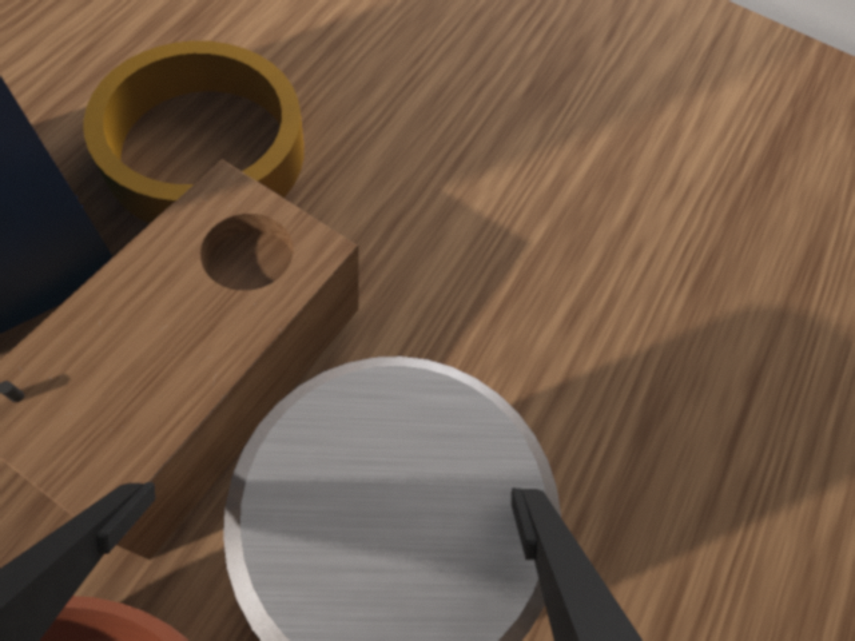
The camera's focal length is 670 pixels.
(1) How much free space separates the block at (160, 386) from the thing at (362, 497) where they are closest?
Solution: About 31 millimetres.
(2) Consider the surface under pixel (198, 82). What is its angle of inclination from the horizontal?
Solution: About 90 degrees.
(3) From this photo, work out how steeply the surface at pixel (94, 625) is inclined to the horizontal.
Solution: About 72 degrees.
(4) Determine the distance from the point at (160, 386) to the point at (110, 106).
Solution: About 154 millimetres.
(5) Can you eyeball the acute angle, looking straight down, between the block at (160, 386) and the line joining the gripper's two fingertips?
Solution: About 57 degrees.
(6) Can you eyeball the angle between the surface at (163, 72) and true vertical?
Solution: About 0 degrees.
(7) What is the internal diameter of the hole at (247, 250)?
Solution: About 32 millimetres.
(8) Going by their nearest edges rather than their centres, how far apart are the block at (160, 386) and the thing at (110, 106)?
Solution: About 4 millimetres.
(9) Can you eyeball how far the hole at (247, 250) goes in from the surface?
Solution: About 11 millimetres.
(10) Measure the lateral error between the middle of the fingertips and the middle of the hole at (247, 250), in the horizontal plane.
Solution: About 104 millimetres.
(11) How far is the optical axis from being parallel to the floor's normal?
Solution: About 27 degrees.
